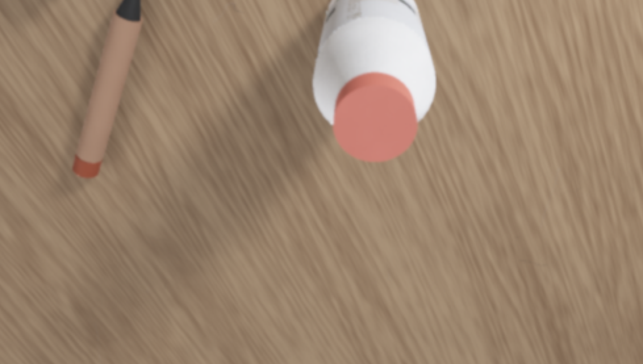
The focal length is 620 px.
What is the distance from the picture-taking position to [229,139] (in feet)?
1.190

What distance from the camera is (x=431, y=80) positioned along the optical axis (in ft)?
0.801

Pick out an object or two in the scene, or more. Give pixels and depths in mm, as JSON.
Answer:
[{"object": "bottle", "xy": [374, 68], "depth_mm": 225}, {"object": "marker", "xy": [109, 83], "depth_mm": 333}]

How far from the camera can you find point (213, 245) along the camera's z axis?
403mm

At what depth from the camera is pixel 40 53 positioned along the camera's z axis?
13.49 inches

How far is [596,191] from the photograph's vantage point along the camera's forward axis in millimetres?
365

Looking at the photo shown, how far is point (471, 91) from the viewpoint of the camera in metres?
0.338

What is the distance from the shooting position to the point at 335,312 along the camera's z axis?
42.6cm

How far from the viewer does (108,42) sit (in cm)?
32.3
